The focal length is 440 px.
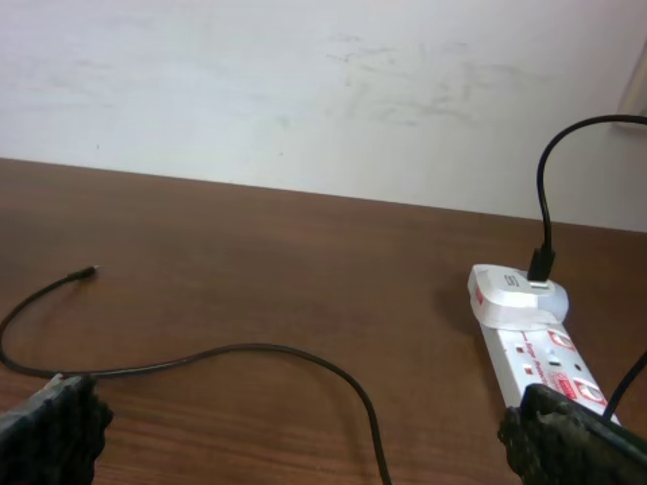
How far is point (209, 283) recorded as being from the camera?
16.42 inches

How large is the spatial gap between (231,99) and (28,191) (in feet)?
0.94

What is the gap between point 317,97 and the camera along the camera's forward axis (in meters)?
0.57

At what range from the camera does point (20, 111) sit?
0.60m

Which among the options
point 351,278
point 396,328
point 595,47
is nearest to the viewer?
point 396,328

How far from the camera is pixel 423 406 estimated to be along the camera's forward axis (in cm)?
31.6

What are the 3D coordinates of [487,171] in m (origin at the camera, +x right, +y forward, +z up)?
(0.222, 0.599, 0.096)

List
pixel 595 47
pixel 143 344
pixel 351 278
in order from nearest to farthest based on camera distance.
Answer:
pixel 143 344 < pixel 351 278 < pixel 595 47

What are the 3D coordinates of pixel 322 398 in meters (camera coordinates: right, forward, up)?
(-0.001, 0.312, -0.111)

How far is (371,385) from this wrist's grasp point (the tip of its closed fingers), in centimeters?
24.7

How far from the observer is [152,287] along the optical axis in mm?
404

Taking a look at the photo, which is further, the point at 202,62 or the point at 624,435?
the point at 202,62

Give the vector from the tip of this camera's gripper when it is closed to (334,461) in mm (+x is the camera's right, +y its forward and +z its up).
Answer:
(10, 175, -101)

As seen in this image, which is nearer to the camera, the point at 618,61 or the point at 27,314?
the point at 27,314

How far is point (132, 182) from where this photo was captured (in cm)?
60.6

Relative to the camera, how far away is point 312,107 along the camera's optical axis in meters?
0.57

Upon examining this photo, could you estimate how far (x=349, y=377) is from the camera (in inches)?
12.91

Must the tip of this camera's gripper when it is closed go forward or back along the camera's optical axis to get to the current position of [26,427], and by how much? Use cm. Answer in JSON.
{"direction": "back", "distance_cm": 2.5}

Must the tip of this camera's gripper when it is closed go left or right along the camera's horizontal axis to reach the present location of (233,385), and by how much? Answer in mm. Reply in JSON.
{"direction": "left", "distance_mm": 62}

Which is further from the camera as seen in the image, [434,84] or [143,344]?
[434,84]

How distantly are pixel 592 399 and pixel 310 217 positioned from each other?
1.171 feet

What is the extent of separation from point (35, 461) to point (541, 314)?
356mm

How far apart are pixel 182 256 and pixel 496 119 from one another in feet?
1.39

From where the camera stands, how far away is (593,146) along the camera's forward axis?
57.1 centimetres

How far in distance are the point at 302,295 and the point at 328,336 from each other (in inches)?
2.35

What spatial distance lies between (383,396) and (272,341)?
0.322 feet

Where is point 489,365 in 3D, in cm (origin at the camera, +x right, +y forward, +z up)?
(13.5, 35.9, -10.0)
